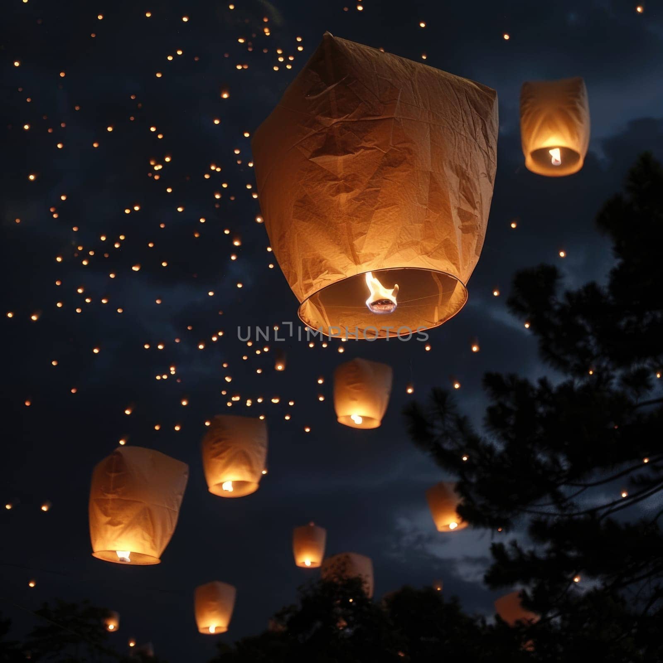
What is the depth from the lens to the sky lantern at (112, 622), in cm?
1075.8
